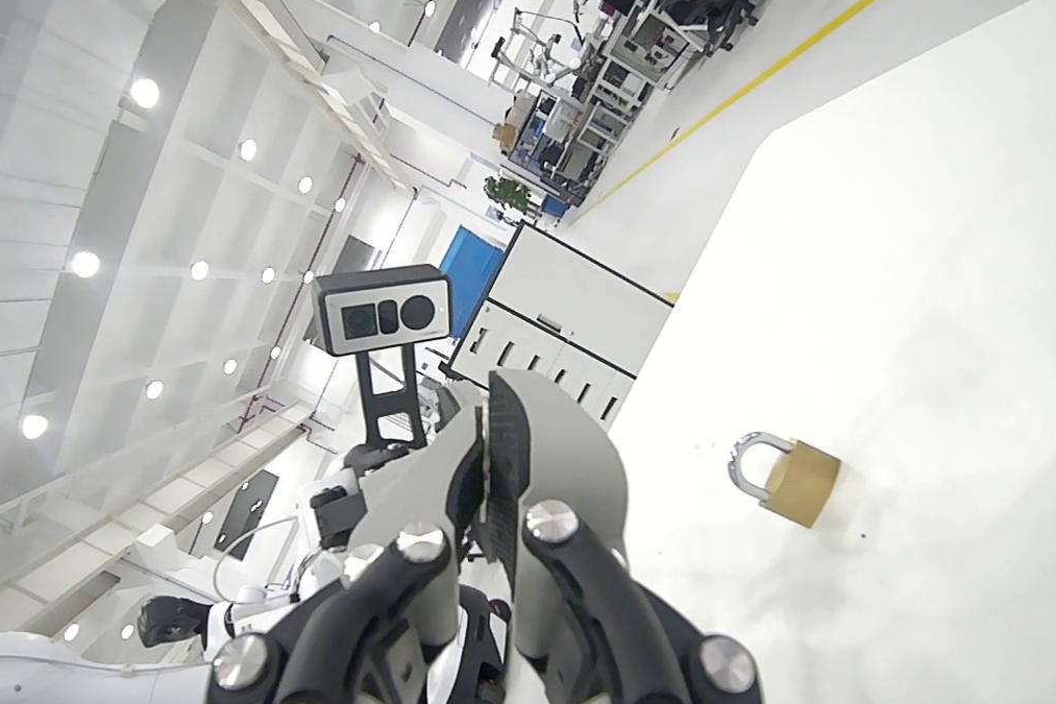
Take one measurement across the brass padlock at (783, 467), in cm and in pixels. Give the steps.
Physical size ≈ 4.2 cm
Opposite edges: (764, 508), (796, 441)
Size in pixels = √((796 − 764)² + (508 − 441)²) = 74 px
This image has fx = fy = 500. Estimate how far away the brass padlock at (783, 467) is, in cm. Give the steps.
Depth = focal length × physical size ÷ size in pixels = 500 × 4.2 ÷ 74 = 28.4 cm
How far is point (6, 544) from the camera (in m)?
3.732
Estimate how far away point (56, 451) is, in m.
3.891
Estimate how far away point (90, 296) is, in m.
3.561
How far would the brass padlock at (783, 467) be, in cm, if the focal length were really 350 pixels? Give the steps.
Depth = focal length × physical size ÷ size in pixels = 350 × 4.2 ÷ 74 = 19.9 cm
